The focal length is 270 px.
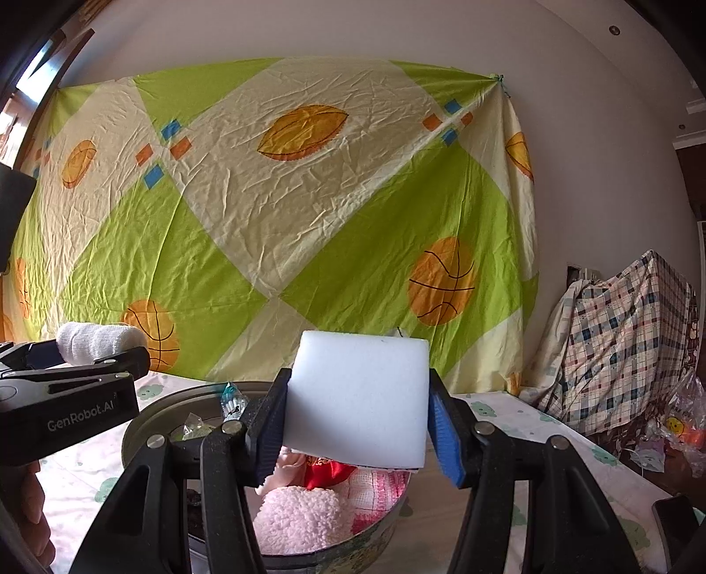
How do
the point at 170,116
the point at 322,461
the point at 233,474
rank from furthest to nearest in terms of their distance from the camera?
the point at 170,116 → the point at 322,461 → the point at 233,474

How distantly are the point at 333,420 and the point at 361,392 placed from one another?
0.051 feet

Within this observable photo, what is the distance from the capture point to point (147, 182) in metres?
0.348

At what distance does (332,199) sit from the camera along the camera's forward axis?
41.7 cm

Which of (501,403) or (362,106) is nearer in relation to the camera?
(362,106)

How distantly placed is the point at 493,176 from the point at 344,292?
38.2 cm

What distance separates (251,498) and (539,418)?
1.477ft

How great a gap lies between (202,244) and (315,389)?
0.387 meters

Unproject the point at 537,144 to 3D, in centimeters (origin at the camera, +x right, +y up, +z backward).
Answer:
(45.2, 39.9, -47.6)

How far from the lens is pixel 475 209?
0.460 m

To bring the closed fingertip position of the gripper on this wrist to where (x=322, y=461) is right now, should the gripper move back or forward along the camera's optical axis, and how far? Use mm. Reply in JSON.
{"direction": "forward", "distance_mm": 62}

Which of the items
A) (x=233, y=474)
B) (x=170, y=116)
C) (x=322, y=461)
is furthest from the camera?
(x=170, y=116)

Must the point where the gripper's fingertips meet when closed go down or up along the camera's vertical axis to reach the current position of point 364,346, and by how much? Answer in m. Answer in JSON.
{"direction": "up", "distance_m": 0.019}

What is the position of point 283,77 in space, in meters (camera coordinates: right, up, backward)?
(-0.138, 0.432, -0.370)

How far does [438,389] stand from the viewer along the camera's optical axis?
9.9 cm

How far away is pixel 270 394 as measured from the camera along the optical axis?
0.312ft

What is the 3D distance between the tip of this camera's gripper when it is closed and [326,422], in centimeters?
3.7

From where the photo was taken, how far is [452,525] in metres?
0.173

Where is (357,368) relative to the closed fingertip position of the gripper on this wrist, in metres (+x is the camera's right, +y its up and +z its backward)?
(-0.001, 0.011, 0.022)

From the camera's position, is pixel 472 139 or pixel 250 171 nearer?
pixel 250 171

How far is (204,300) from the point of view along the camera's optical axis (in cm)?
39.9

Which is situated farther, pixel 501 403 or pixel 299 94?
pixel 501 403

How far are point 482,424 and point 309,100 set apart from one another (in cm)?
52.7

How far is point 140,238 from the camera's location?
0.359 m

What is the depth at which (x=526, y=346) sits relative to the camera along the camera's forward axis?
525 mm

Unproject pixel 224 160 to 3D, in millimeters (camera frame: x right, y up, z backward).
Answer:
(-223, 243, -373)

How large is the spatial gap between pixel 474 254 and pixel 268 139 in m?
0.426
